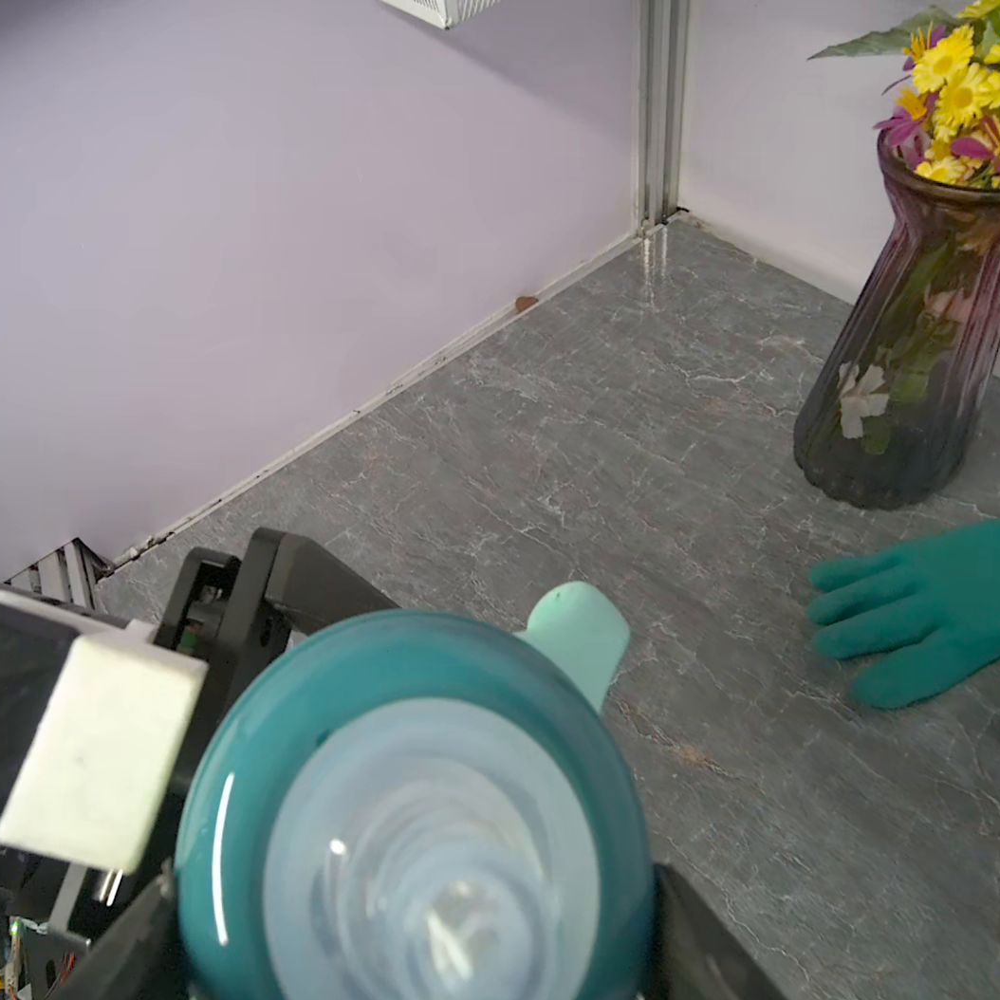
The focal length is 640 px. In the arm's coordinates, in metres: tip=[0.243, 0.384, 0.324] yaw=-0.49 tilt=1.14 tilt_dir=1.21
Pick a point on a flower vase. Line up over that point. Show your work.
Flower vase: pixel (886, 424)
Where the gripper would land: (411, 917)
Error right in the image ≈ 0.243 m
Error up in the image ≈ 0.290 m
Image right, in the arm's axes = (cos(yaw), sin(yaw)) = (cos(-0.49), sin(-0.49)) = (0.882, -0.471)
Image up, in the arm's axes = (-sin(yaw), cos(yaw)) = (0.471, 0.882)
Move = error right × image right + error up × image up = 0.243 × (0.882, -0.471) + 0.290 × (0.471, 0.882) = (0.351, 0.141) m
Target = tip + move = (0.243, 0.384) + (0.351, 0.141) = (0.594, 0.525) m
Length of the move = √(0.351² + 0.141²) = 0.378 m
Lined up before the move (within 0.02 m)? 0.378 ≥ 0.02, so no
